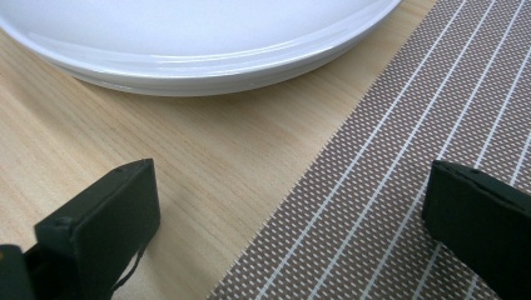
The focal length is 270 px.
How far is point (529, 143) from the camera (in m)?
0.109
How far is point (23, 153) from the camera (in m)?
0.110
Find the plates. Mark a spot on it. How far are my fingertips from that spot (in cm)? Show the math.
Where the fingertips would meet: at (286, 165), depth ≈ 11.2 cm
Plates: at (207, 38), depth ≈ 13.5 cm
Forward = object depth - fingertip depth = 13.5 - 11.2 = 2.3 cm
Right of the fingertips ≈ -3.8 cm
Down from the fingertips ≈ -6.2 cm
Total distance = sqrt(forward^2 + right^2 + down^2) = sqrt(2.3^2 + (-3.8)^2 + (-6.2)^2) = 7.6 cm
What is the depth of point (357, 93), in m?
0.122
